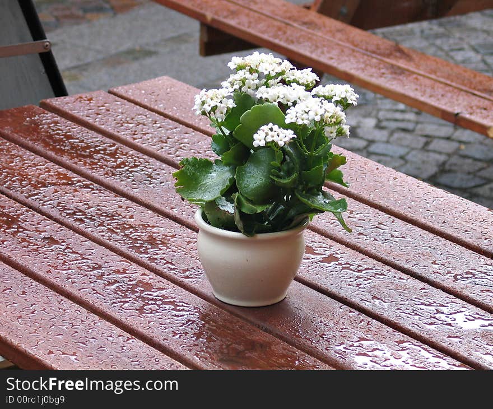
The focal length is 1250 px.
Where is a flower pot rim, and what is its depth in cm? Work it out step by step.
Pixel: (242, 236)
Opposite edges: (198, 226), (301, 231)
Apparent size = sqrt((301 - 198)^2 + (231 - 226)^2) = 103 px
Physical size: about 11.9 cm
Distance = focal length * physical size / apparent size = 1250 * 11.9 / 103 = 144.4 cm
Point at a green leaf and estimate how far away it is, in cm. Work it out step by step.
Pixel: (203, 180)
Opposite edges: (175, 183), (233, 177)
Apparent size = sqrt((233 - 175)^2 + (183 - 177)^2) = 58 px
Physical size: about 6.9 cm
Distance = focal length * physical size / apparent size = 1250 * 6.9 / 58 = 148.7 cm
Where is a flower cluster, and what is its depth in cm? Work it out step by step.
Pixel: (319, 116)
Opposite edges: (289, 108), (348, 126)
Apparent size = sqrt((348 - 289)^2 + (126 - 108)^2) = 62 px
Physical size: about 6.9 cm
Distance = focal length * physical size / apparent size = 1250 * 6.9 / 62 = 139.1 cm
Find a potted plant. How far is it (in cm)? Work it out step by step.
Pixel: (265, 175)
Opposite edges: (238, 303), (285, 61)
Apparent size = sqrt((285 - 238)^2 + (303 - 61)^2) = 247 px
Physical size: about 28.3 cm
Distance = focal length * physical size / apparent size = 1250 * 28.3 / 247 = 143.2 cm
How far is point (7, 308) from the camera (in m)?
1.46
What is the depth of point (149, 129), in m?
2.05
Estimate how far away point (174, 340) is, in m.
1.42
